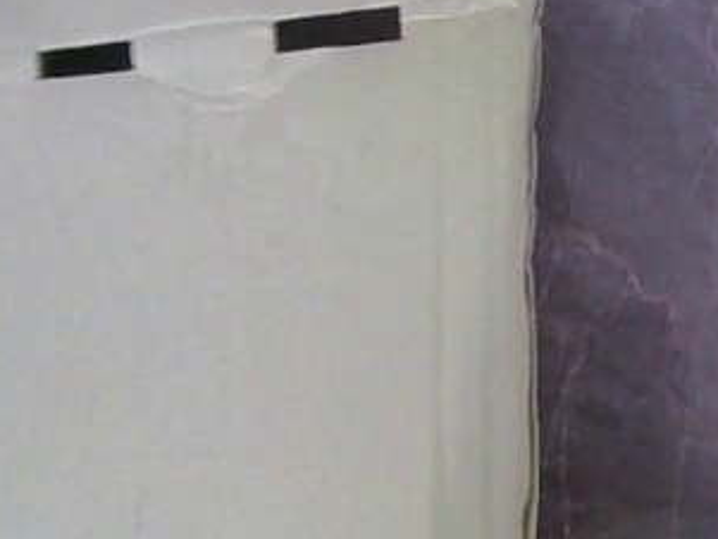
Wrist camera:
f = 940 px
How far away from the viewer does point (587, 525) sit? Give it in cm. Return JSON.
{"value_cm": 14.3}
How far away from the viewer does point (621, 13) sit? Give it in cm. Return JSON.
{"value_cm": 15.1}
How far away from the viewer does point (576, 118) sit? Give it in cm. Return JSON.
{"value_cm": 15.1}
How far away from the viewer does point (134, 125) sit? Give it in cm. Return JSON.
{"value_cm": 15.8}
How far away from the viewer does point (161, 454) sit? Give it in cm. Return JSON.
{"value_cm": 15.0}
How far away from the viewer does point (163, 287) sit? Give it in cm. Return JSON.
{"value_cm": 15.3}
